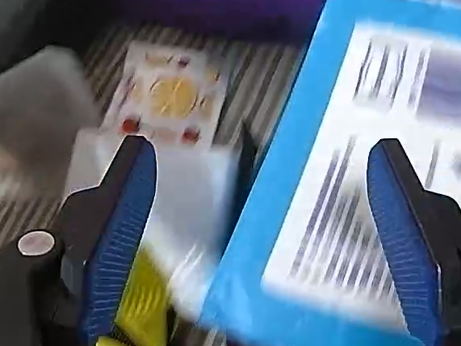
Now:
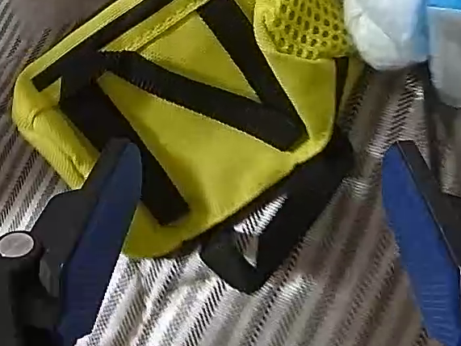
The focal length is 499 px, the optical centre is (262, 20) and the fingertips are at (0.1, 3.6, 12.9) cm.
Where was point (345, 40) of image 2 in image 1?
[167, 303]
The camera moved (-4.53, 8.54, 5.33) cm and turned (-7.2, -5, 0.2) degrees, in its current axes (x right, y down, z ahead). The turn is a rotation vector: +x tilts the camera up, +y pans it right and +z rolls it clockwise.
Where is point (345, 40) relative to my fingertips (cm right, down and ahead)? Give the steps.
Same point in image 1: (167, 303)
Lens distortion: too large to triangulate
Estimated depth ~ 14.1 cm
Right of the camera = (x - centre x) * depth / focal length = (345 - 262) * 14.1 / 499 = 2.3 cm
Down from the camera = (y - centre y) * depth / focal length = (40 - 20) * 14.1 / 499 = 0.6 cm
From the fingertips = (right, down, depth) - fingertips = (2.3, 0.6, 14.1) - (0.1, 3.6, 12.9) = (2.2, -3.0, 1.2) cm
Between the fingers? no
